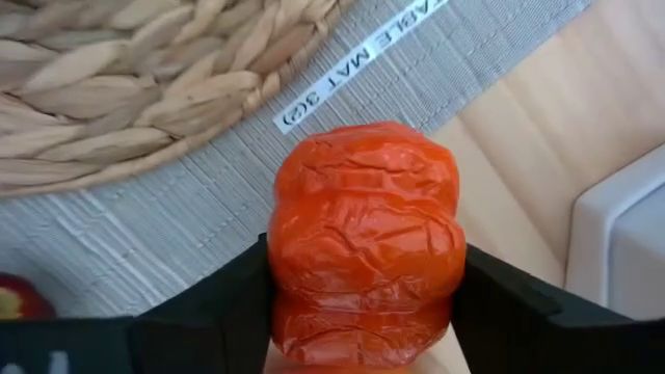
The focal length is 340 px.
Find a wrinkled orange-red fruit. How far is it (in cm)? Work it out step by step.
Pixel: (363, 234)
Endpoints: (267, 247), (466, 247)
Apparent size = 466 - 267 = 199 px
Physical size ≈ 4.9 cm
Distance from the camera = focal length × physical size / apparent size = 340 × 4.9 / 199 = 8.4 cm
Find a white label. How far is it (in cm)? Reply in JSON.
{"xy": [357, 68], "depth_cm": 15.5}
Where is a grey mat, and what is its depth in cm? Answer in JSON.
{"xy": [165, 224], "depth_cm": 16.1}
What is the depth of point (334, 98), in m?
0.16
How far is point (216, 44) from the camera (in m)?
0.14
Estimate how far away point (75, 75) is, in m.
0.14
